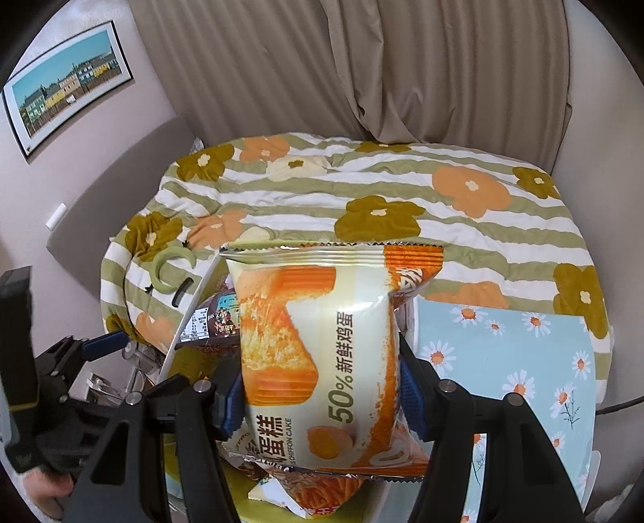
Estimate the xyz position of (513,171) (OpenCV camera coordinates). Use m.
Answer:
(0.812, -0.439, 0.750)

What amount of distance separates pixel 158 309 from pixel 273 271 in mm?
802

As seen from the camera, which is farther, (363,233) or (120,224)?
(120,224)

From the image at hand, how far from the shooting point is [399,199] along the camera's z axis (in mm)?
743

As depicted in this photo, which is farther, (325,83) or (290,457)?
(325,83)

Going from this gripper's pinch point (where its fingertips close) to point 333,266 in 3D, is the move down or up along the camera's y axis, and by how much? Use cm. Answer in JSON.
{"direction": "up", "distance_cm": 3.9}

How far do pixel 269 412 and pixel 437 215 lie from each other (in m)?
0.735

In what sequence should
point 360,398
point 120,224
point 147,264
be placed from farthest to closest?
point 120,224 → point 147,264 → point 360,398

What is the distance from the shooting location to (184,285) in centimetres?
71.9

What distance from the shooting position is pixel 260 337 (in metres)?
0.085

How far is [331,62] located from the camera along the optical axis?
0.778 meters

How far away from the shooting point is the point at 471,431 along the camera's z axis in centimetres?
5.2

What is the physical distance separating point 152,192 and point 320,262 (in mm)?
1274

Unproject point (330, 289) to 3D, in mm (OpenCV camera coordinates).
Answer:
(3, 6, 88)

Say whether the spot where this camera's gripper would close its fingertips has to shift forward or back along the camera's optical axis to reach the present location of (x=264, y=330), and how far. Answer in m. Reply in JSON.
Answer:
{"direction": "back", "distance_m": 0.043}

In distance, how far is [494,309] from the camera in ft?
1.072

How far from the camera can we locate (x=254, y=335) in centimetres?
8.6

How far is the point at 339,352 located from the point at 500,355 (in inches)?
12.80

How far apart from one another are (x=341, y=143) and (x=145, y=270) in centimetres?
100.0

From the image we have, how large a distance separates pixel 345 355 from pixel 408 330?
0.508 ft

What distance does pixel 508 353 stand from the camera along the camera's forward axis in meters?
0.269

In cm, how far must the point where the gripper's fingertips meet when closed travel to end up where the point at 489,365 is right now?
28.4

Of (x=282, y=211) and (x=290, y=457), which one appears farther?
(x=282, y=211)

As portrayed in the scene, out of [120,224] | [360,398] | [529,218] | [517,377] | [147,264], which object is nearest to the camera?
[360,398]

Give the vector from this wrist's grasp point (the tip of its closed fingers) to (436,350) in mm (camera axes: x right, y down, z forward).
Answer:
(155, 68, 174)

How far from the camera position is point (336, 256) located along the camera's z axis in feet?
0.325

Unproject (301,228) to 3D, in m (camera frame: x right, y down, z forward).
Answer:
(-0.066, -0.143, 0.767)
